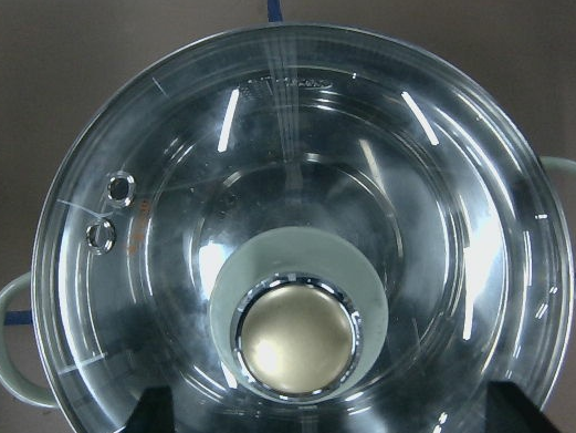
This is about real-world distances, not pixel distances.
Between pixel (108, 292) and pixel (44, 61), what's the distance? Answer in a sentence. The 3D distance between pixel (108, 292) and pixel (44, 61) comes to 200 mm.
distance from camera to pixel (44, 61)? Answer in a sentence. The distance between the lens and pixel (44, 61) is 360 mm.
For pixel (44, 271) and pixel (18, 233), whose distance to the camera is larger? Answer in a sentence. Between pixel (44, 271) and pixel (18, 233), the greater distance from the camera belongs to pixel (18, 233).
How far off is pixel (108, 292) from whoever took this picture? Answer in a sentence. Pixel (108, 292) has a depth from the camera of 251 mm.
